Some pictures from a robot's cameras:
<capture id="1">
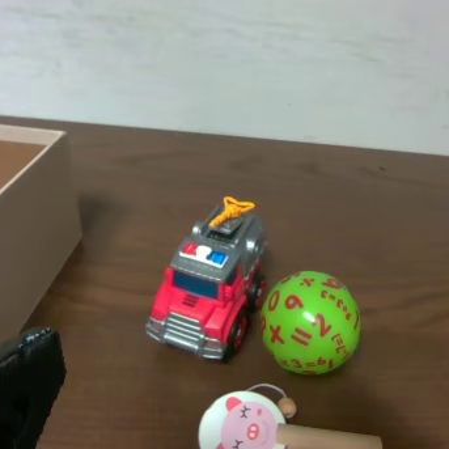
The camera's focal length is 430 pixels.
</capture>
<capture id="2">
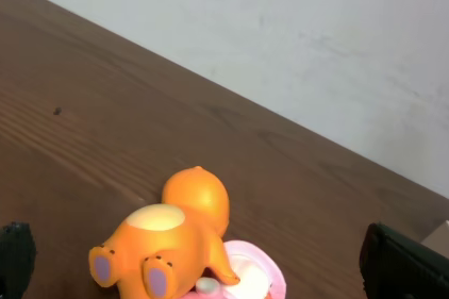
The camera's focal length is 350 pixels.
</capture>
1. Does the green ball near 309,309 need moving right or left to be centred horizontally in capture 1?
left
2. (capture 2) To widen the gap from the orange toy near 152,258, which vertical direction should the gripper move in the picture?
up
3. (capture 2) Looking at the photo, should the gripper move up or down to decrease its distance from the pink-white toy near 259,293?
down
